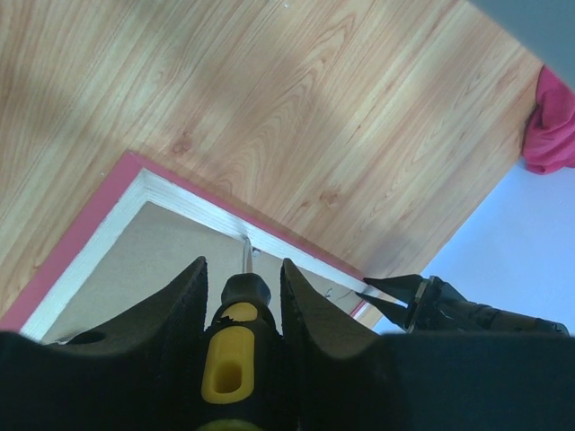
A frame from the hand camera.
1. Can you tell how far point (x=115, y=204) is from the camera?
The depth of point (x=115, y=204) is 19.7cm.
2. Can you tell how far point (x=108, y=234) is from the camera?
The depth of point (x=108, y=234) is 20.7cm.
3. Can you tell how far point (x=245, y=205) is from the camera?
The depth of point (x=245, y=205) is 28.0cm.
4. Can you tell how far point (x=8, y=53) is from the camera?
The depth of point (x=8, y=53) is 13.7cm.
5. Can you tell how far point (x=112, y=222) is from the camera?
The depth of point (x=112, y=222) is 20.3cm.
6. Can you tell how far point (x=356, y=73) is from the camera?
The depth of point (x=356, y=73) is 27.4cm.
